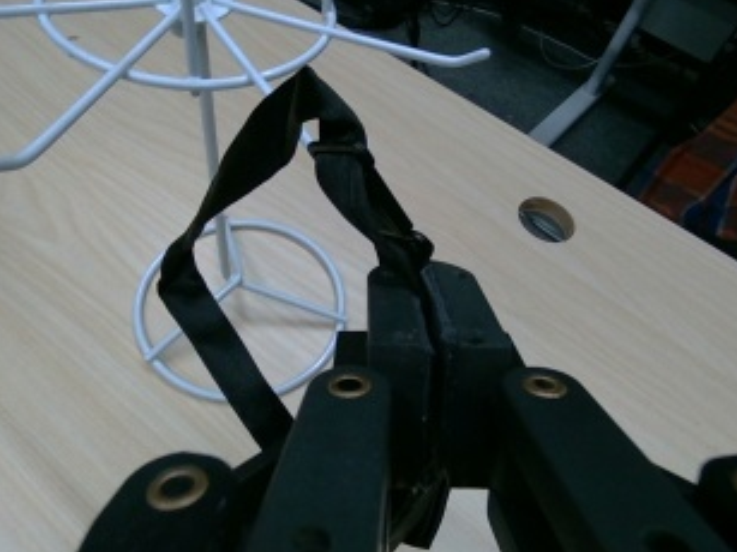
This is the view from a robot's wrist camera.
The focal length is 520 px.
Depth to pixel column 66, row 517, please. 267 millimetres.
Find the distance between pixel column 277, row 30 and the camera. 530 millimetres.
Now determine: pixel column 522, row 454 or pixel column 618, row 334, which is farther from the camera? Pixel column 618, row 334.
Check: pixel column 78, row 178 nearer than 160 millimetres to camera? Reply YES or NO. NO.
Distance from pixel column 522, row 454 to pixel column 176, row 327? 303 millimetres.
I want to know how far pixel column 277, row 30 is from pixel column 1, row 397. 413 millimetres.
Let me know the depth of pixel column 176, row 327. 334 millimetres.
